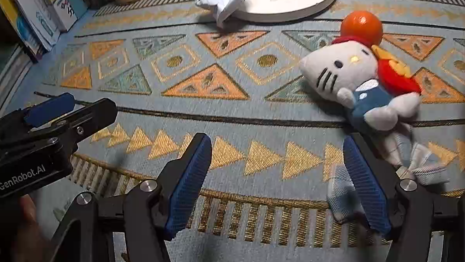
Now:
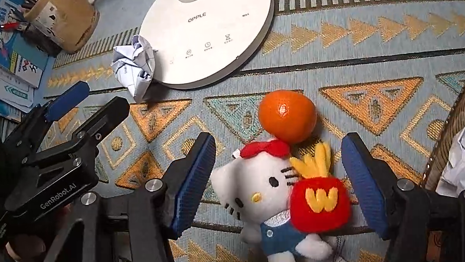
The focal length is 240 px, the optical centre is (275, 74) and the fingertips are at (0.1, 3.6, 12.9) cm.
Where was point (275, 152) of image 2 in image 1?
[361, 41]
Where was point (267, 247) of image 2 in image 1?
[363, 106]
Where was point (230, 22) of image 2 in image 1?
out of view
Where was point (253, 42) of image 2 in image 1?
out of view
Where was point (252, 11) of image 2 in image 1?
out of view
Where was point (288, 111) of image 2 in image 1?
[367, 20]
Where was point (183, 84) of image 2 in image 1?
[268, 14]
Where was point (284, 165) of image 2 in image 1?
[368, 50]
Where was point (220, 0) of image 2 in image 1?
out of view
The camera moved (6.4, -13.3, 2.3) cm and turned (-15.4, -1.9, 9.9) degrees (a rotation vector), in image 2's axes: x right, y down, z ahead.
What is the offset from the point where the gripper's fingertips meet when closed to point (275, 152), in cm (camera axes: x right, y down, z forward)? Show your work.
In image 1: (361, 41)
Lens distortion: small
Without the rotation = (361, 41) rotated by (15.4, 1.9, -9.9) degrees = (364, -47)
Shift in y = -47 − 152 = -199 px
Pixels from centre = -47 − 74 = -121 px
Depth = (focal length × move down − pixels from centre × move ahead) / shift = (240 × (-13.3) − (-121) × 2.3) / (-199) = (-3192 − (-278.3)) / (-199) = -2913.7 / (-199) = 14.6 cm
Right of the camera ≈ 0.0 cm
Down from the camera ≈ 4.9 cm
From the fingertips = (right, down, depth) − fingertips = (0.0, 4.9, 14.6) − (0.1, 3.6, 12.9) = (-0.1, 1.3, 1.7) cm
Between the fingers? maybe
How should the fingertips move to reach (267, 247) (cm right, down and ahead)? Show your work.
In image 1: (363, 106)
Lens distortion: too large to triangulate
Depth ≈ 11.9 cm
Right of the camera ≈ -0.5 cm
Down from the camera ≈ 10.5 cm
From the fingertips = (right, down, depth) − fingertips = (-0.5, 10.5, 11.9) − (0.1, 3.6, 12.9) = (-0.6, 6.9, -1.0) cm
Between the fingers? no
